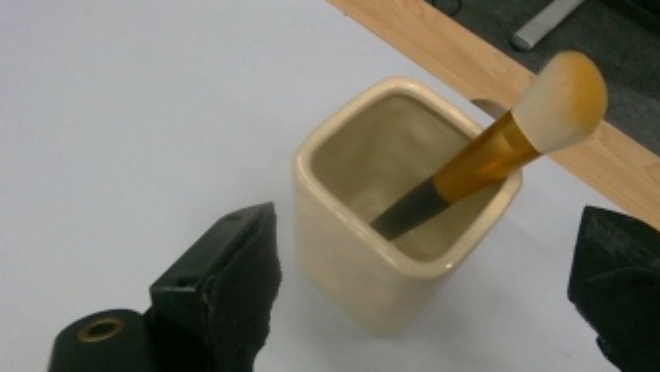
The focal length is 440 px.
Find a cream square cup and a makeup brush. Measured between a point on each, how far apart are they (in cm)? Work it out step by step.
Cream square cup: pixel (398, 132), depth ≈ 23.2 cm
Makeup brush: pixel (552, 118), depth ≈ 16.2 cm
Offset across the image ≈ 5.4 cm
Depth offset = 23.2 - 16.2 = 7.0 cm
Distance = √(offset across the image² + depth offset²) = √(5.4² + 7.0²) = 8.8 cm
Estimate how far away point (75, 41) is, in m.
0.321
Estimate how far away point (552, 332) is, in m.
0.277
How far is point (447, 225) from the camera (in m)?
0.267
